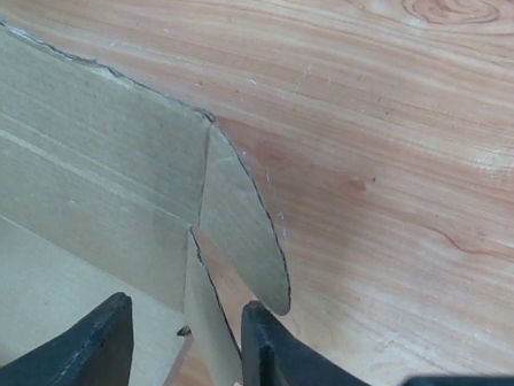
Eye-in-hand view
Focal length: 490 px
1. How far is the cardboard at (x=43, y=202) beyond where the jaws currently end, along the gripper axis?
Around 55 mm to go.
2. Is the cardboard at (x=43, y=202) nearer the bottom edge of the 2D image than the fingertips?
No.
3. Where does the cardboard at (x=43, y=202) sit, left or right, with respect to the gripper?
The answer is left.
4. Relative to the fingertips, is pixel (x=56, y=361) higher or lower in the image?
Pixel (x=56, y=361) is lower in the image.
